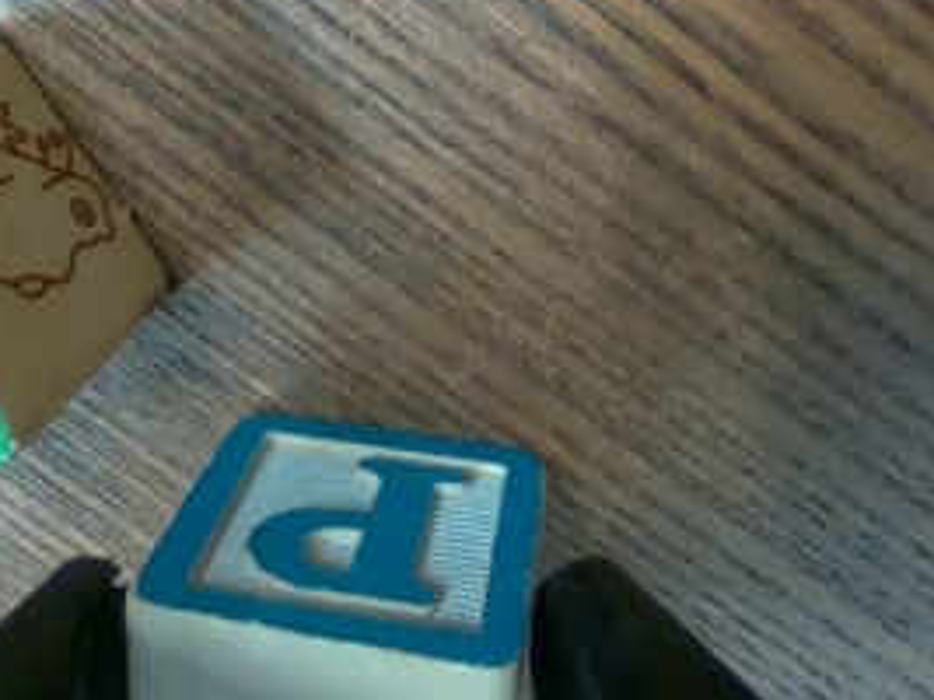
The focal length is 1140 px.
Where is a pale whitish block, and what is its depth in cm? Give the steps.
Location: (330, 596)
Edges: (127, 619), (519, 663)
Span in pixels = √((519 - 127)² + (663 - 619)²) = 394 px
Actual span ≈ 2.9 cm
Distance = focal length × actual span / span in pixels = 1140 × 2.9 / 394 = 8.4 cm
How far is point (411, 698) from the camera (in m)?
0.080
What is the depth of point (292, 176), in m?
0.102
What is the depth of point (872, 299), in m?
0.093
